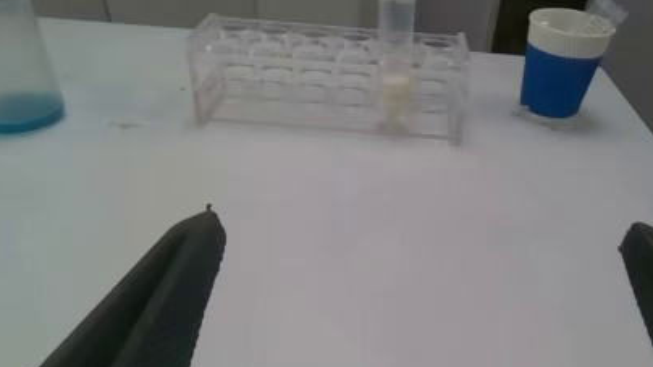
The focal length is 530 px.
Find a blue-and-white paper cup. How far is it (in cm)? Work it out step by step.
Location: (568, 36)
Opposite edges: (560, 118), (574, 10)
Size in the image = sqrt((574 - 560)^2 + (118 - 10)^2) = 109 px
Actual size: about 10.1 cm
Depth = focal length * actual size / size in the image = 530 * 10.1 / 109 = 49.1 cm
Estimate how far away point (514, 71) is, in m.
0.61
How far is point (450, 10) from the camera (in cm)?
120.1
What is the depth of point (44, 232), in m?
0.35
